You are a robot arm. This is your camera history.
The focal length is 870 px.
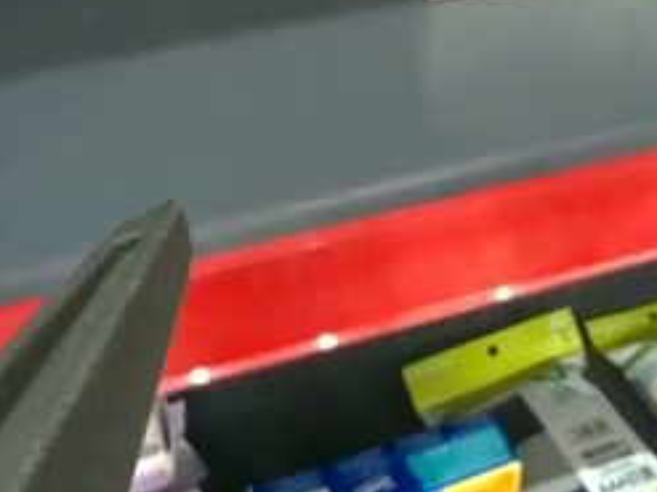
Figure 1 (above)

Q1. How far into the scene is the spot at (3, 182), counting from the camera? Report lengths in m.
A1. approx. 0.326 m

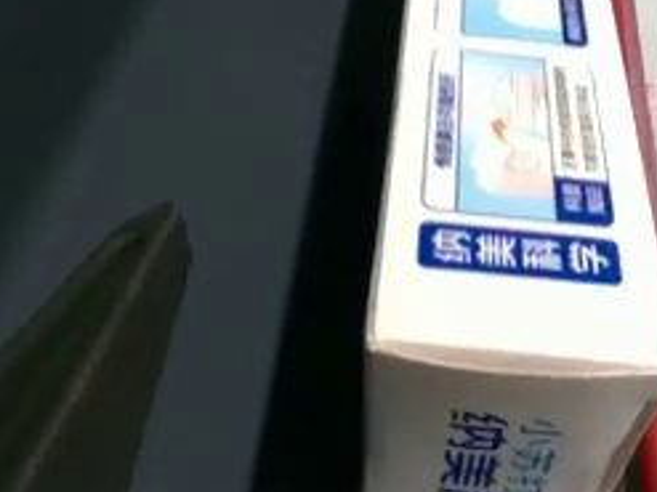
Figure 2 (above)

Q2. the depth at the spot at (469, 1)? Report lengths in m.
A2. approx. 0.165 m

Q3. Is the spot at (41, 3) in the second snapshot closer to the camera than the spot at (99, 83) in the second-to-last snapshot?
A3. yep

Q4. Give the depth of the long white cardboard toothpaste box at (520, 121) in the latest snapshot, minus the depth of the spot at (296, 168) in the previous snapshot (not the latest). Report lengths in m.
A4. -0.169 m

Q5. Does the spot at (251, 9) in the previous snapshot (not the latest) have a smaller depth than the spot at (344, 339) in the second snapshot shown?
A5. nope

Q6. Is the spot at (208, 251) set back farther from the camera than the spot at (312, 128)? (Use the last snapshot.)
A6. nope

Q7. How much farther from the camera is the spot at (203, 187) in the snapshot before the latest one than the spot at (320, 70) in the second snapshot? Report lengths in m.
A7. 0.046 m

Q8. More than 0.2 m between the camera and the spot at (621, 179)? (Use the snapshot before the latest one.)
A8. yep

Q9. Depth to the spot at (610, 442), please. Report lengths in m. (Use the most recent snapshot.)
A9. approx. 0.116 m

